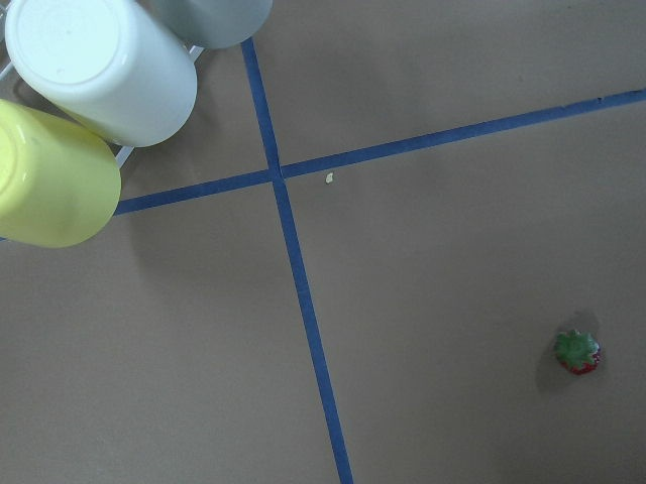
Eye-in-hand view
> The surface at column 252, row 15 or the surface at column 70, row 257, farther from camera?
surface at column 70, row 257
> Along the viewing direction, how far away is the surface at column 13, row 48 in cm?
19.6
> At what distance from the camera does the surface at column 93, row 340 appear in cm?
34.9
